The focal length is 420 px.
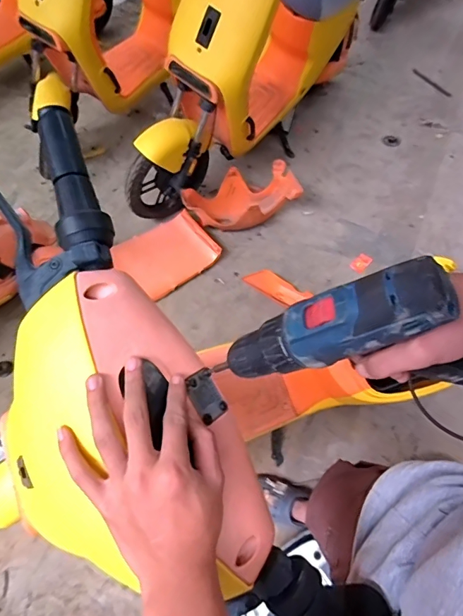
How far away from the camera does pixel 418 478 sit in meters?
0.506

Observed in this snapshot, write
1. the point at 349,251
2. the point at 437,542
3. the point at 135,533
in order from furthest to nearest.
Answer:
the point at 349,251 > the point at 437,542 > the point at 135,533

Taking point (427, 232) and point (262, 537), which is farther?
point (427, 232)

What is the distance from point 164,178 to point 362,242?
808mm

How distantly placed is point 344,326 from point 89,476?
0.223 meters

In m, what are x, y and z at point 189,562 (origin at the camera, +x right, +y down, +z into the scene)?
(-0.029, 0.179, 0.295)

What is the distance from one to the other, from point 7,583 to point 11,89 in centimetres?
230.5

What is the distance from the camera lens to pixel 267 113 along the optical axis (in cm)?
173.2

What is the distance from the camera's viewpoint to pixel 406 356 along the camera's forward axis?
29.3 centimetres

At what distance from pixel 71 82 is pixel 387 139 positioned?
143.9 cm

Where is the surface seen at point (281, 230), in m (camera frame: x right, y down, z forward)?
(0.205, -0.314, 1.713)

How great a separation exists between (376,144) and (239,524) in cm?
201.6

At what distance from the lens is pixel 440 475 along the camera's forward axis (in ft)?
1.629

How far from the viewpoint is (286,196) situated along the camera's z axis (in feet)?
5.397

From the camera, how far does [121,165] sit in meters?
1.952

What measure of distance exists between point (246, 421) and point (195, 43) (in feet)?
3.601

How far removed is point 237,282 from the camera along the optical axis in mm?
1585

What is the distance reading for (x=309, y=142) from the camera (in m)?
1.984

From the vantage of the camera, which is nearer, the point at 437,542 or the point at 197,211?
the point at 437,542

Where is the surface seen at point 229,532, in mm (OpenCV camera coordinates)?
(-2, 193, 363)

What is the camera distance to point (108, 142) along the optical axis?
2.009 metres

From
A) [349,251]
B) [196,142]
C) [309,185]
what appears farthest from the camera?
[309,185]

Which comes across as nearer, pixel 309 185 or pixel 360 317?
pixel 360 317
